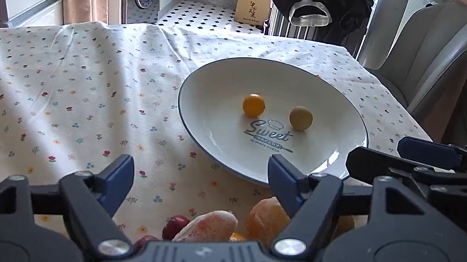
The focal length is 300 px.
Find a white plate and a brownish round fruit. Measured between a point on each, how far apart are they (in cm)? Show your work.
White plate: at (240, 142), depth ≈ 29.9 cm
Brownish round fruit: at (301, 118), depth ≈ 32.2 cm
Gap in the image plane ≈ 7.5 cm
Depth gap = 32.2 − 29.9 = 2.3 cm
Straight-line distance = √(gap in the image plane² + depth gap²) = √(7.5² + 2.3²) = 7.8 cm
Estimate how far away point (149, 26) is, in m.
0.515
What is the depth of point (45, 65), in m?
0.375
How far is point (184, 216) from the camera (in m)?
0.229
